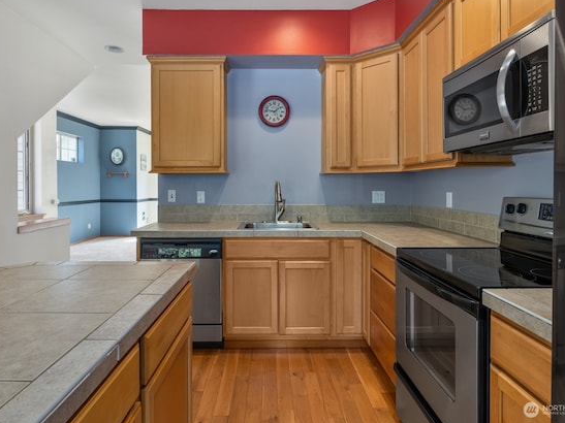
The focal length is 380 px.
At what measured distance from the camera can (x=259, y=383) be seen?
235 cm

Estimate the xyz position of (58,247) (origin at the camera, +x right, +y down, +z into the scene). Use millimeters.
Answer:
(-2547, 405, 4243)

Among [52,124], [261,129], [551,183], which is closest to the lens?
[551,183]

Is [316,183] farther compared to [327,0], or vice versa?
[316,183]

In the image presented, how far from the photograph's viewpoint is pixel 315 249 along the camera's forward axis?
9.11ft

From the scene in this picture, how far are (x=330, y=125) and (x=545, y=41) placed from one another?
1855 millimetres

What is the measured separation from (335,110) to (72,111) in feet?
20.1

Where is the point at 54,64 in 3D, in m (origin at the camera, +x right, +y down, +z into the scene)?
(-2.20, -1.42, 3.59)

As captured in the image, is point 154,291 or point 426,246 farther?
point 426,246

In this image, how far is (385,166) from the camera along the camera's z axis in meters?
2.95

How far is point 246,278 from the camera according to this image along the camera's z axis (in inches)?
109

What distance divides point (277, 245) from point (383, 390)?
114 cm

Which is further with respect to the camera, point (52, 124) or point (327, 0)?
point (52, 124)

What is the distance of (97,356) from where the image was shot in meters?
0.68

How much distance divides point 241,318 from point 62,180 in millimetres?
6003

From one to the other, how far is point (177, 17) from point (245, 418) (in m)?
2.87

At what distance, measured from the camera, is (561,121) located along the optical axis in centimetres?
65

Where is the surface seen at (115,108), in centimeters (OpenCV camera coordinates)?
(-304, -186, 679)

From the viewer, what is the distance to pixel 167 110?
2.99 metres

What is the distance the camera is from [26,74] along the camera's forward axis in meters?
3.28

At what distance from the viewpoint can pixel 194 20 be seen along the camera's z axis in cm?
298

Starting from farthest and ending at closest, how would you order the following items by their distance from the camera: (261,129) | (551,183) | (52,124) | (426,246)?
1. (52,124)
2. (261,129)
3. (426,246)
4. (551,183)

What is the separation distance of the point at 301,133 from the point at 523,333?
2626 millimetres
